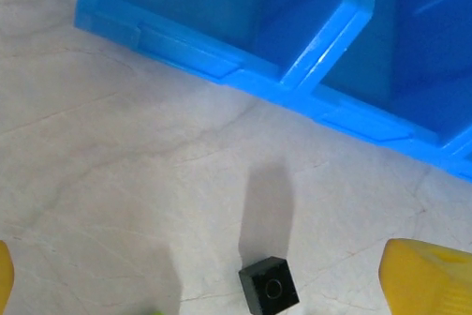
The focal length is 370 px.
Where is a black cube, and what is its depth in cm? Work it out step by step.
Location: (267, 281)
Edge pixels: (245, 295), (292, 280)
Apparent span = √((292 - 245)² + (295 - 280)²) = 49 px
Actual span ≈ 3.5 cm
Distance = focal length · actual span / apparent span = 370 · 3.5 / 49 = 26.4 cm
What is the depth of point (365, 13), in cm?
21.4
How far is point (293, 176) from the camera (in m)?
0.31
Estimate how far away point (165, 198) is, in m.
0.27
